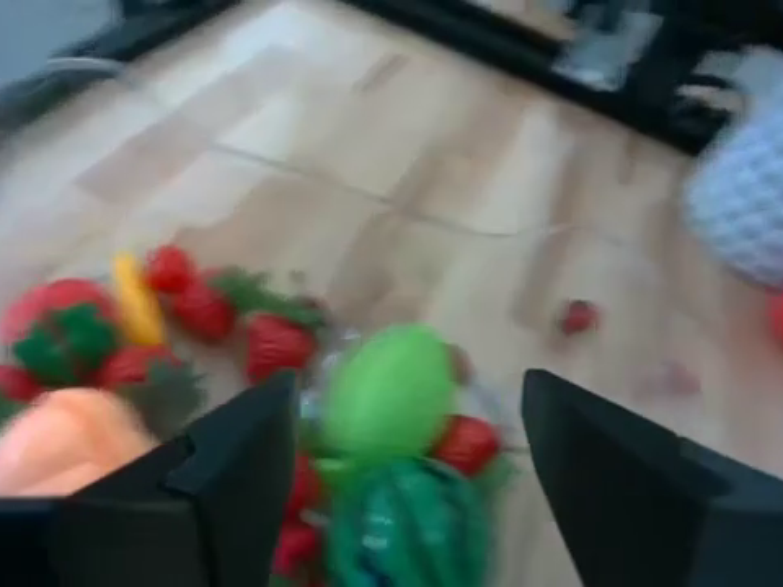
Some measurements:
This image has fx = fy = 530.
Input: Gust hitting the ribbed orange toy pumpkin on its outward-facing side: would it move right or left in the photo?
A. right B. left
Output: A
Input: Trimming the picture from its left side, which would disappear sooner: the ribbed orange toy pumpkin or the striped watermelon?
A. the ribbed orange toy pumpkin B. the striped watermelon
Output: A
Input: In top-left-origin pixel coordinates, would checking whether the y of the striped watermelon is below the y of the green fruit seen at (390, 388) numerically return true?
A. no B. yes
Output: A
